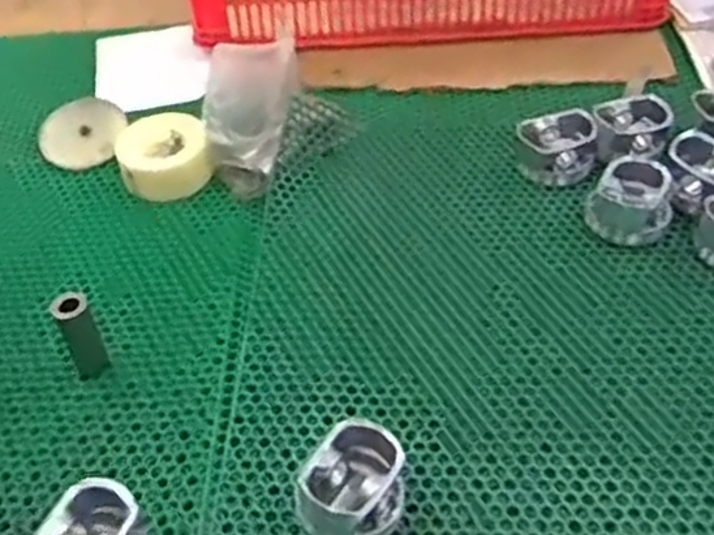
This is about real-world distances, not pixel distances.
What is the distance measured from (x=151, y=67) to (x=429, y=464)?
64.9cm

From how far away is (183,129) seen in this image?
88.3 cm

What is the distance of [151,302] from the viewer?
30.31 inches

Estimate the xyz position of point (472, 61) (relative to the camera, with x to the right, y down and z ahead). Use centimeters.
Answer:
(13.9, -25.0, 102.6)

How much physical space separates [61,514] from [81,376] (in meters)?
0.156

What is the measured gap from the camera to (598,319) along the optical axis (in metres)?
0.726

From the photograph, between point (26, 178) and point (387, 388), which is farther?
point (26, 178)

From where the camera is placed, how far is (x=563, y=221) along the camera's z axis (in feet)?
2.667

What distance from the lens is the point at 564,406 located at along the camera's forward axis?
26.35 inches

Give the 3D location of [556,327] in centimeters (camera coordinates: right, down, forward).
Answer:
(16.7, 4.9, 72.4)

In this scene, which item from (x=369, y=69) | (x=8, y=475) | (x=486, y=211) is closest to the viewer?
(x=8, y=475)

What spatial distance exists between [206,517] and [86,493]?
0.281 ft

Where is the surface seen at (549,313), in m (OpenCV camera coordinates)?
(0.163, 0.038, 0.737)

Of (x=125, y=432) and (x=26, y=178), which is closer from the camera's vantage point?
(x=125, y=432)

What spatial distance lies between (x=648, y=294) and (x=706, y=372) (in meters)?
0.087

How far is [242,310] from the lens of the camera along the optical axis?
2.469 feet

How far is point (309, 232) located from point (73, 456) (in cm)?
29.6

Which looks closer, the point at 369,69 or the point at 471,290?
the point at 471,290

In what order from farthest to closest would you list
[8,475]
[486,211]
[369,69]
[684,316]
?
[369,69] → [486,211] → [684,316] → [8,475]

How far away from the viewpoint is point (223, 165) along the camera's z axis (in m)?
0.855

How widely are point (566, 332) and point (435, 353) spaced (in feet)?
0.362

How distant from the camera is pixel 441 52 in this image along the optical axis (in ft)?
3.340

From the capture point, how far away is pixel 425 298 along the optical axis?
29.84 inches
